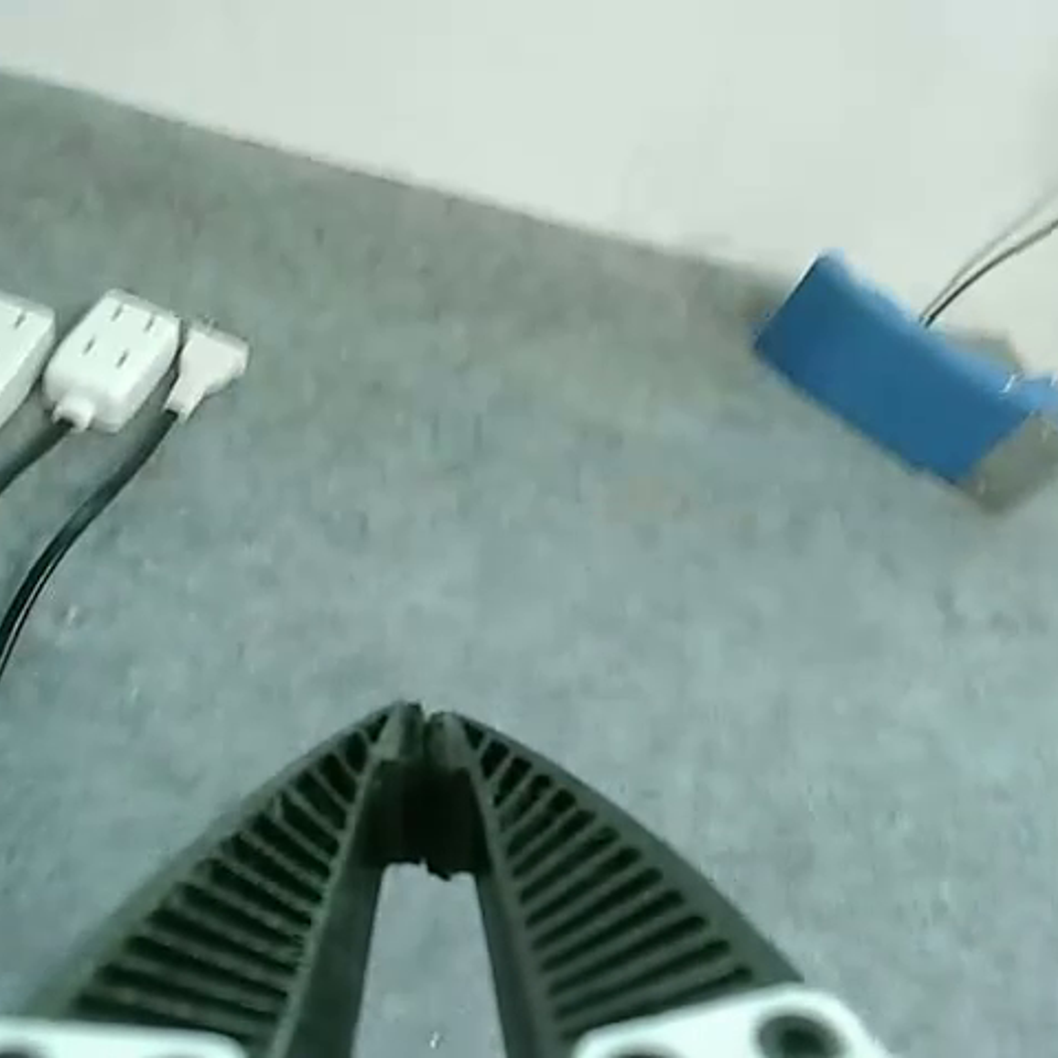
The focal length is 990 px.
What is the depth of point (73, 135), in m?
0.41
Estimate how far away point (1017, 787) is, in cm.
38.8
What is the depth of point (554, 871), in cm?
9.5
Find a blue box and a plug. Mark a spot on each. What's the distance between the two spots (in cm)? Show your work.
Blue box: at (913, 393), depth ≈ 48.0 cm
Plug: at (206, 351), depth ≈ 36.7 cm
Difference in the image plane ≈ 30.7 cm
Depth difference = 48.0 − 36.7 = 11.3 cm
Straight-line distance = √(difference in the image plane² + depth difference²) = √(30.7² + 11.3²) = 32.7 cm
